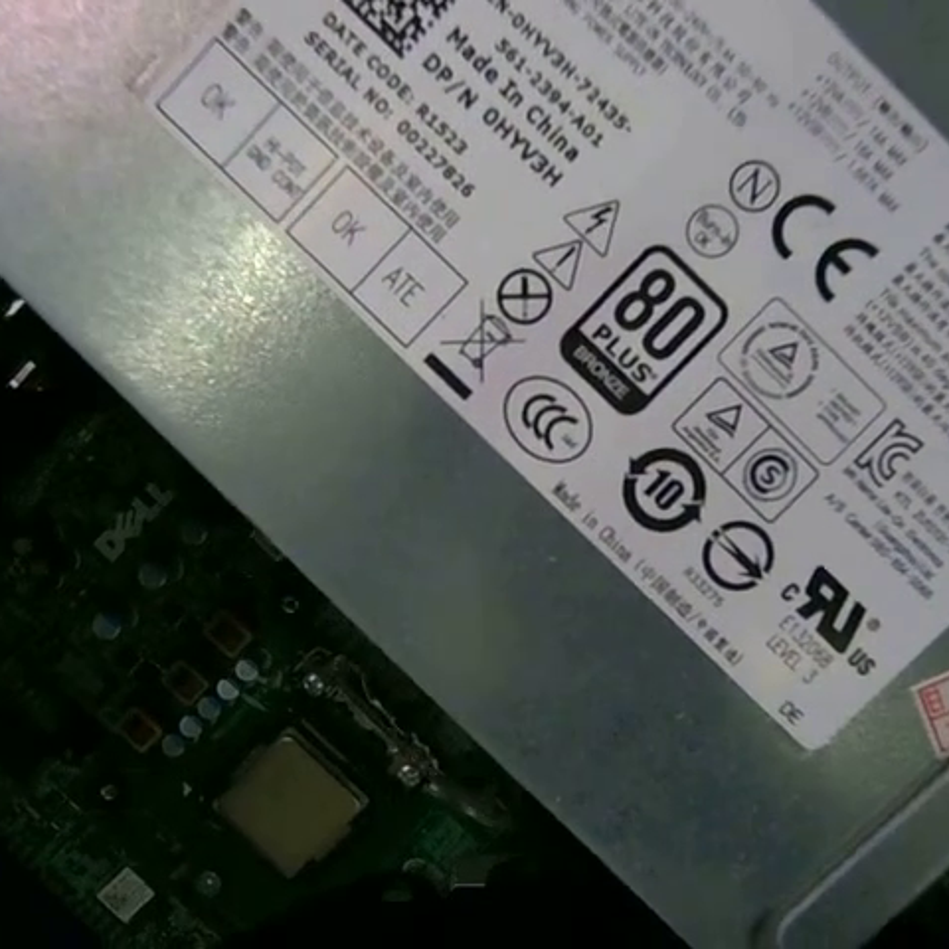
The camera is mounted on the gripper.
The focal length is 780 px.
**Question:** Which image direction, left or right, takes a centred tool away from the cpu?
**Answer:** right

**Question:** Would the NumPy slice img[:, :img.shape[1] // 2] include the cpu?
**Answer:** yes

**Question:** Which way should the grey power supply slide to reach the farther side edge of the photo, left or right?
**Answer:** right

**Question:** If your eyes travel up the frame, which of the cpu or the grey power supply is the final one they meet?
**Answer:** the grey power supply

